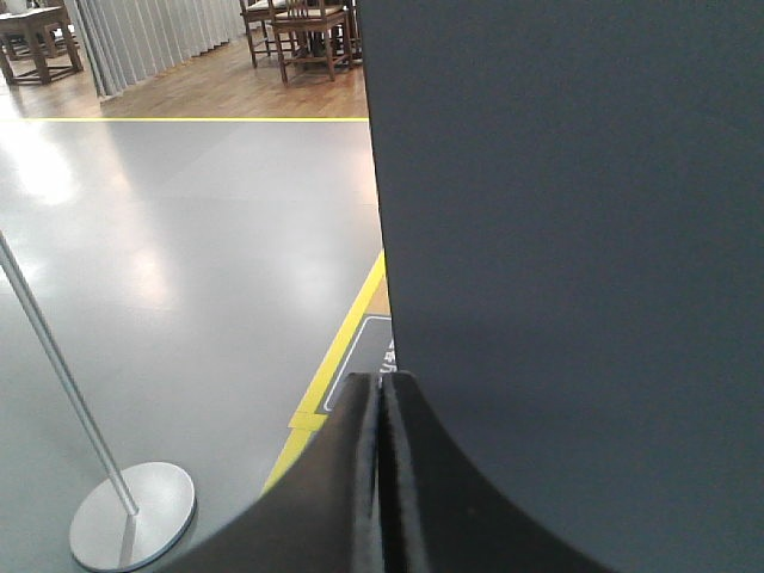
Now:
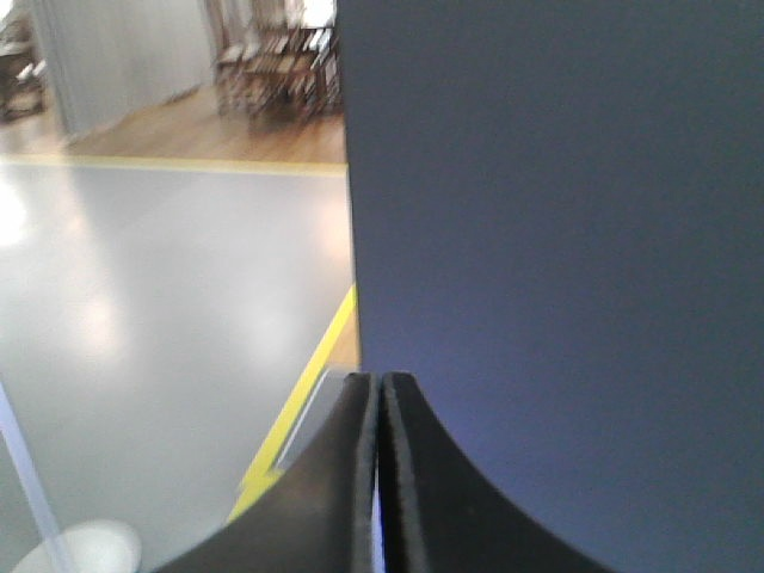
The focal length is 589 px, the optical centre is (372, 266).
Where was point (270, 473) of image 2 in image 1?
[317, 415]
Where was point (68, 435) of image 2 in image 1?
[124, 381]
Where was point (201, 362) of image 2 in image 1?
[245, 311]
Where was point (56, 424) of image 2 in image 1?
[112, 372]
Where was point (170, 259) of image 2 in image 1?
[210, 212]
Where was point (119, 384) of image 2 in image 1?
[169, 334]
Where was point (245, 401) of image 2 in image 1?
[289, 348]
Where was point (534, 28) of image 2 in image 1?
out of view
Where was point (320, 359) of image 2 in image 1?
[361, 306]
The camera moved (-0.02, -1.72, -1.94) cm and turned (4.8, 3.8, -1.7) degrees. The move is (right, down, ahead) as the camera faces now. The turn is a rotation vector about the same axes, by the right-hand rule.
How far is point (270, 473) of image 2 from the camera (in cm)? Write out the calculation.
Same point in image 1: (317, 415)
Lens distortion: small
With the camera's turn undone = (317, 415) rotated by (-4.8, -3.8, 1.7) degrees = (270, 468)
Shift in y = 468 - 473 = -5 px, too small to triangulate
Depth: about 160.0 cm
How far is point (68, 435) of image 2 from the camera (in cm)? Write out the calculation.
Same point in image 1: (124, 381)
Lens distortion: small
With the camera's turn undone = (124, 381) rotated by (-4.8, -3.8, 1.7) degrees = (67, 429)
Shift in y = 429 - 435 = -6 px, too small to triangulate
Depth: about 179.9 cm
